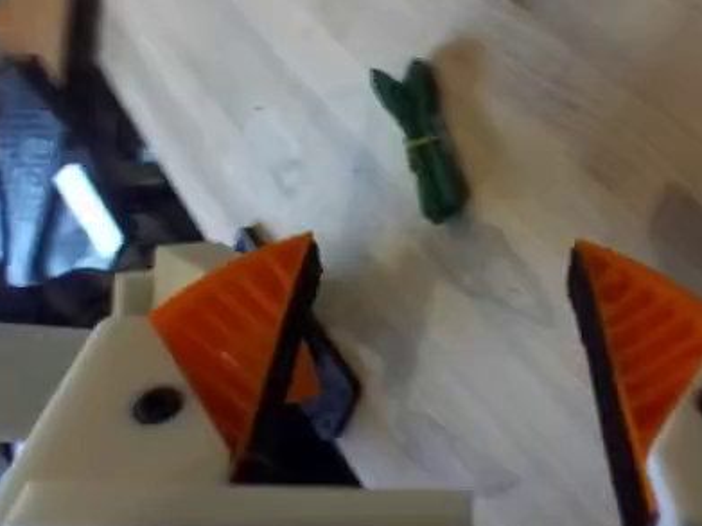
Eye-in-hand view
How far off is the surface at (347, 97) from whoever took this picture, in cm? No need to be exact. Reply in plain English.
About 48cm.
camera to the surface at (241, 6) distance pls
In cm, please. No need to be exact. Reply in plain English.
Around 59cm.
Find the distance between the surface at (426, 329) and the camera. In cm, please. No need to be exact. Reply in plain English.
Depth: 44cm.
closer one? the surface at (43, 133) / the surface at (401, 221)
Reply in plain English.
The surface at (401, 221) is the nearer one.
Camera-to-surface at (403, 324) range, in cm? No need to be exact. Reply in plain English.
Estimated at 46cm.
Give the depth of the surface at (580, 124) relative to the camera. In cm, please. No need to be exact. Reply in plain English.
32cm, roughly.
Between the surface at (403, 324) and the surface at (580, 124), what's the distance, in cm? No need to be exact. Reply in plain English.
Roughly 19cm.
